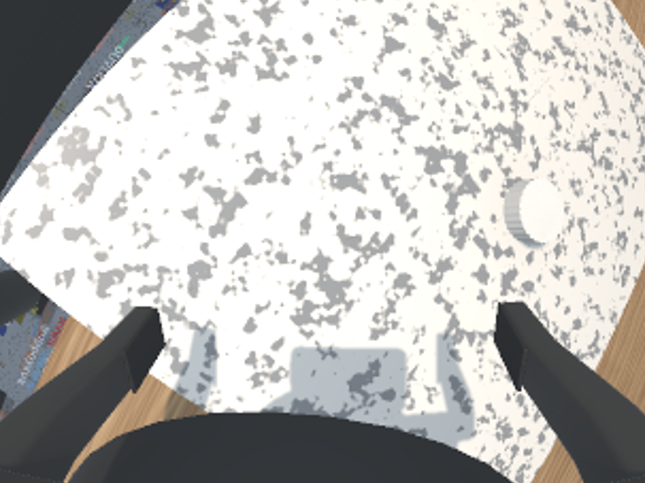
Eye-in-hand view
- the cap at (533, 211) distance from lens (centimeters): 27
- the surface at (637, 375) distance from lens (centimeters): 33
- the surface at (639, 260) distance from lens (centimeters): 33
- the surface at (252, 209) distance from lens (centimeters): 23
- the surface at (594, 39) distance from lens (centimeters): 31
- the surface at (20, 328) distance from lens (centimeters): 87
